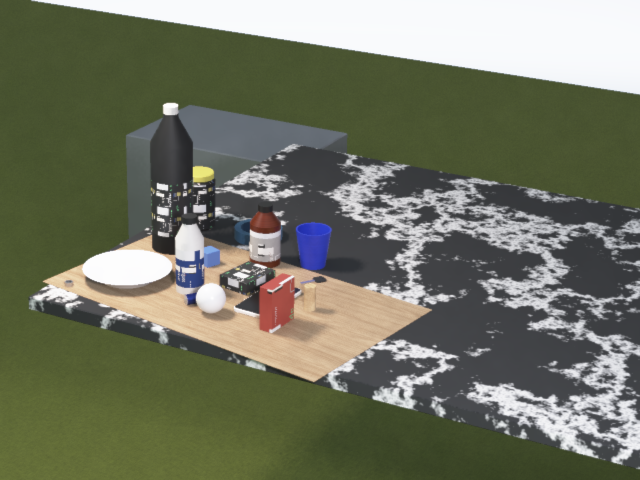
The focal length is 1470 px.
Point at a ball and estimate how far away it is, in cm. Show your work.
Location: (211, 298)
Edges: (196, 298), (225, 298)
Size in the image = 225 - 196 = 29 px
Physical size ≈ 5.5 cm
Depth = focal length * physical size / size in the image = 1470 * 5.5 / 29 = 278.8 cm
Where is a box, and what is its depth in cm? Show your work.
Location: (277, 302)
Edges: (276, 329), (277, 276)
Size in the image = sqrt((277 - 276)^2 + (329 - 276)^2) = 53 px
Physical size ≈ 9.9 cm
Depth = focal length * physical size / size in the image = 1470 * 9.9 / 53 = 274.6 cm
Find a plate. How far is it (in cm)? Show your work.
Location: (127, 268)
Edges: (83, 269), (170, 269)
Size in the image = 170 - 83 = 87 px
Physical size ≈ 17.3 cm
Depth = focal length * physical size / size in the image = 1470 * 17.3 / 87 = 292.3 cm
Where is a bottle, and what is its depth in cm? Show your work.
Location: (189, 256)
Edges: (189, 213), (189, 293)
Size in the image = 293 - 213 = 80 px
Physical size ≈ 16.0 cm
Depth = focal length * physical size / size in the image = 1470 * 16.0 / 80 = 294.0 cm
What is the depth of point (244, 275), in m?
2.91
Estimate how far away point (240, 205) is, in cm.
334.7
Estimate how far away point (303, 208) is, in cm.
333.9
